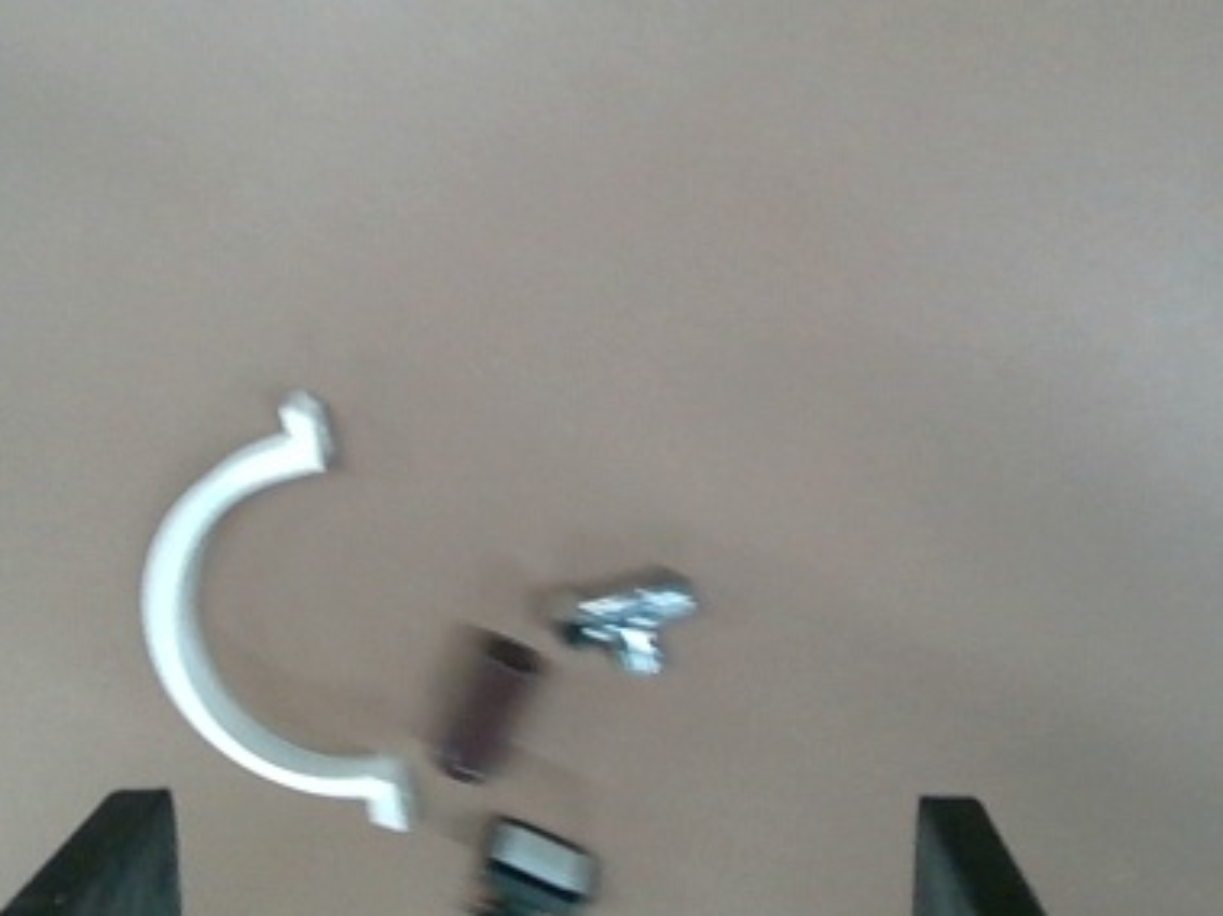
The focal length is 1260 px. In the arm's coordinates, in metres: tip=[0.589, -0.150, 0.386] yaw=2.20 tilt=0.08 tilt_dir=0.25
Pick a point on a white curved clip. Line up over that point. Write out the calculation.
White curved clip: pixel (302, 451)
Going straight down, the gripper lands at: (628, 391)
Gap right in the picture ≈ -0.142 m
Gap up in the picture ≈ -0.023 m
Picture right, in the arm's axes = (cos(yaw), sin(yaw)) = (cos(2.20), sin(2.20)) = (-0.589, 0.808)
Picture up, in the arm's axes = (-sin(yaw), cos(yaw)) = (-0.808, -0.589)
Move = gap right × picture right + gap up × picture up = -0.142 × (-0.589, 0.808) + (-0.023) × (-0.808, -0.589) = (0.102, -0.101) m
New position = tip + move = (0.589, -0.150) + (0.102, -0.101) = (0.691, -0.251) m
Distance to move = √(0.102² + (-0.101)²) = 0.144 m
Already lined up (within 0.02 m)? 0.144 ≥ 0.02, so no
